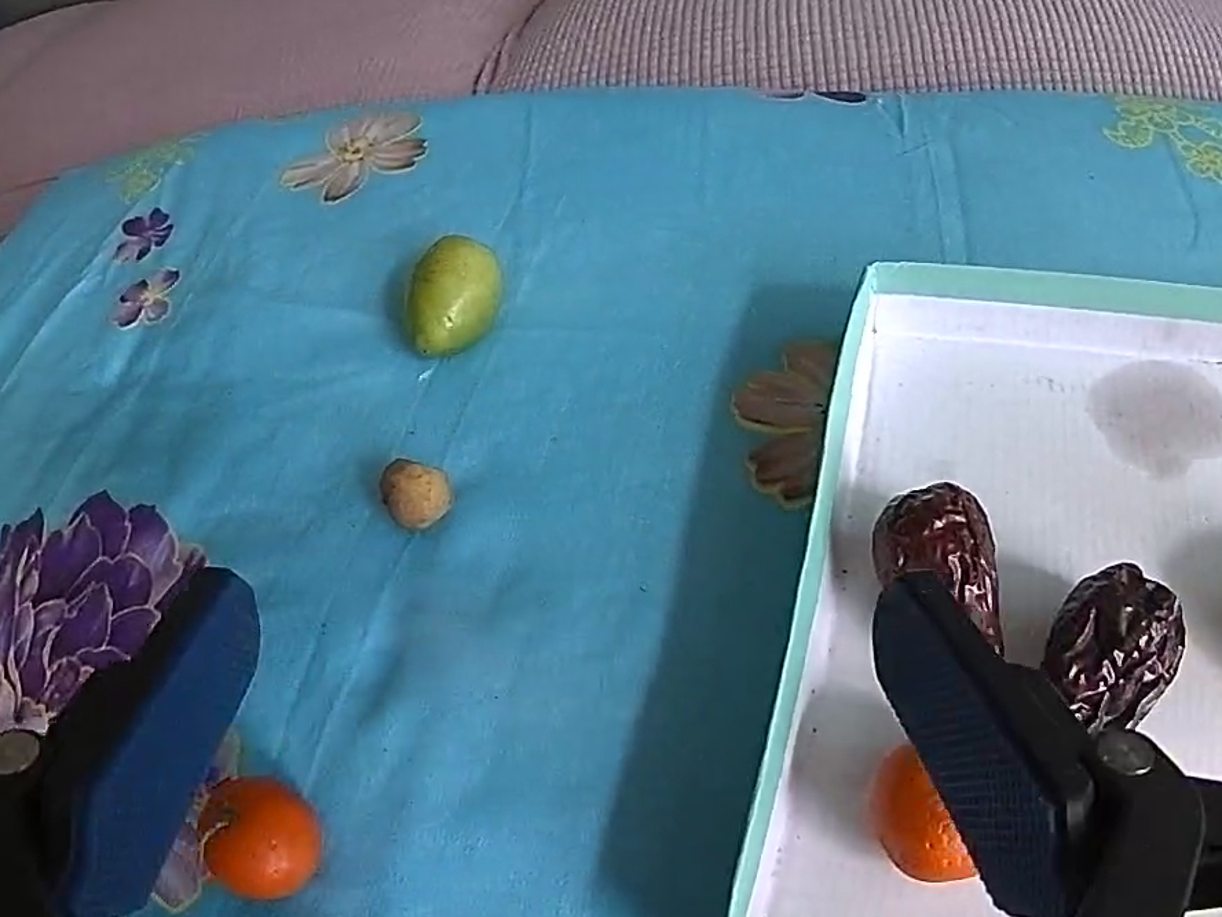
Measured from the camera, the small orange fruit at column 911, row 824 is 149 mm away.
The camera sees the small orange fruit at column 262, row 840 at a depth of 179 mm.
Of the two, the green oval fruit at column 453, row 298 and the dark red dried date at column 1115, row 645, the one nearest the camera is the dark red dried date.
